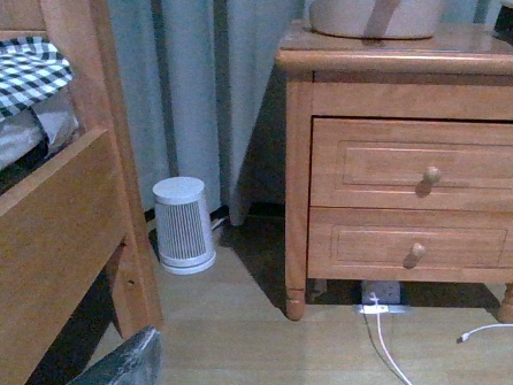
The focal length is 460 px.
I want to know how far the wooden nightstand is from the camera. It's about 0.716 m away.
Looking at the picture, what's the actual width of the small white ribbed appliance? Around 0.111 m across.
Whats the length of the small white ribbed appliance 0.209 m or so.
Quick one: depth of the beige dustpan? 0.669 m or so.
